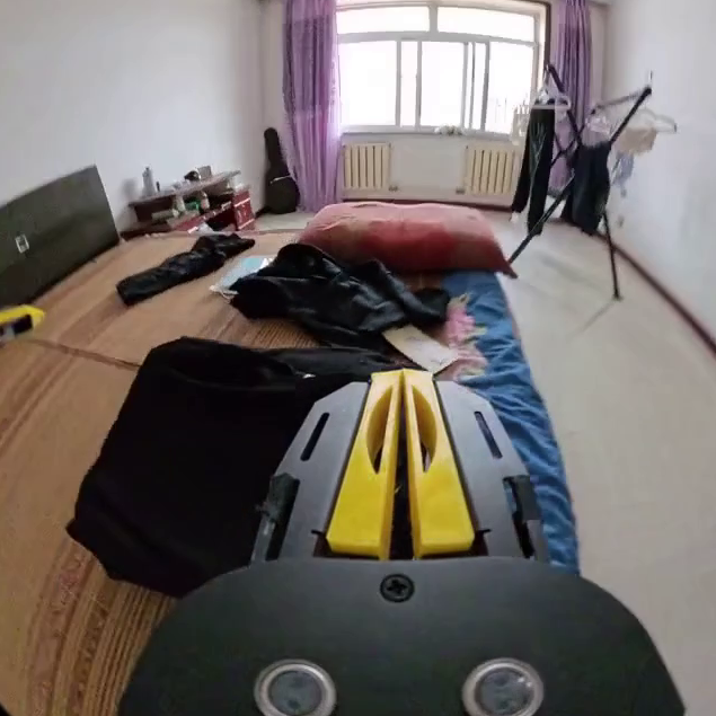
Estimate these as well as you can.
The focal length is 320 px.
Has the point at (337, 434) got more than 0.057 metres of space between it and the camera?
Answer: Yep
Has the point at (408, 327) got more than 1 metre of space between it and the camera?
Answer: Nope
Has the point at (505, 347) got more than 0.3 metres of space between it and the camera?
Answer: Yep
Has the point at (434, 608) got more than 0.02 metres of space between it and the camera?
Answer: Yep
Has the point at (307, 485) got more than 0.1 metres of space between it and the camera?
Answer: Nope
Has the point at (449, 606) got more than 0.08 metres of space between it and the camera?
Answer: Nope
